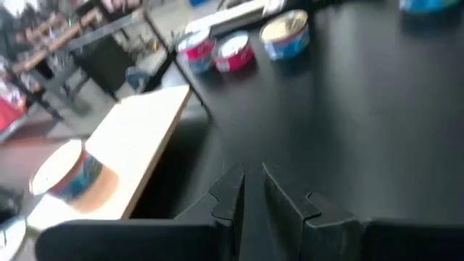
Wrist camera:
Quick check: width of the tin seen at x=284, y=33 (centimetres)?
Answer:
8.2 cm.
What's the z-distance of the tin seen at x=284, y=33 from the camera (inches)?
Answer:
16.4 in.
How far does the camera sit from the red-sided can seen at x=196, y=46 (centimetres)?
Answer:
50.3 cm.
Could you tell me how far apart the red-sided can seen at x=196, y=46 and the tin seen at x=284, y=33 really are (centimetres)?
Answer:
19.2 cm.
